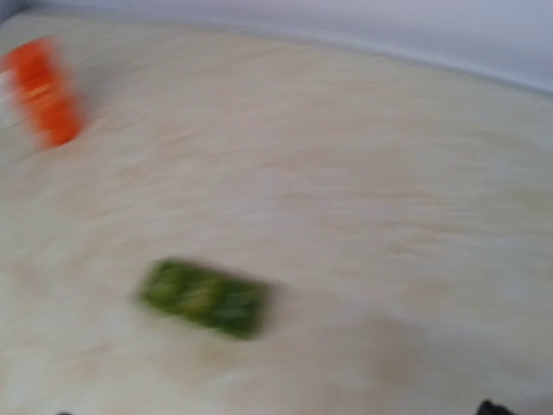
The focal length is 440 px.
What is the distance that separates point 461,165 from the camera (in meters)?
0.396

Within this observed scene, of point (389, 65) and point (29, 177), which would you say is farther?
point (389, 65)

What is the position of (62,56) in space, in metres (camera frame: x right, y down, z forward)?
(-0.316, -0.228, 0.609)

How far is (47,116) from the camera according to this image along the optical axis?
1.447ft

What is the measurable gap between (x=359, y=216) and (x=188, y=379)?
0.623 ft

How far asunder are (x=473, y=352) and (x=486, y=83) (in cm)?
32.5

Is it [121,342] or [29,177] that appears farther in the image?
[29,177]

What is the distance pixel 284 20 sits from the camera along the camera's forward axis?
0.579 meters

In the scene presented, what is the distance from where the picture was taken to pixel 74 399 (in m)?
0.290

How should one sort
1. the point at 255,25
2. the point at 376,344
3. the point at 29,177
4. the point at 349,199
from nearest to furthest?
the point at 376,344 < the point at 349,199 < the point at 29,177 < the point at 255,25

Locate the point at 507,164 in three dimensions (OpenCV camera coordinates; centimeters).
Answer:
(22.6, -4.1, 39.2)

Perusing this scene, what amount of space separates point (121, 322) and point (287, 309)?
12.9cm

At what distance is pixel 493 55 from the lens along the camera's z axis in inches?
19.18

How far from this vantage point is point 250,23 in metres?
0.605

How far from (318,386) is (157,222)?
0.656 ft

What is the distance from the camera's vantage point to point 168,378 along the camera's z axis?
0.973 ft

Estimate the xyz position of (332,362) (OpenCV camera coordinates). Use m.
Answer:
(0.042, 0.107, 0.294)

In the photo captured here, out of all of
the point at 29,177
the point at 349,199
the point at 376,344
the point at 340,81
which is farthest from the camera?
the point at 340,81

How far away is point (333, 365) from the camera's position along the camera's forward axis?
0.963ft

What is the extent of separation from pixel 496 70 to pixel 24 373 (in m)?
0.591

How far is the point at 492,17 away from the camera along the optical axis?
0.454 metres

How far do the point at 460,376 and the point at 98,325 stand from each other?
10.68 inches

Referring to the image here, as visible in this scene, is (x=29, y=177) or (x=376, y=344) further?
(x=29, y=177)
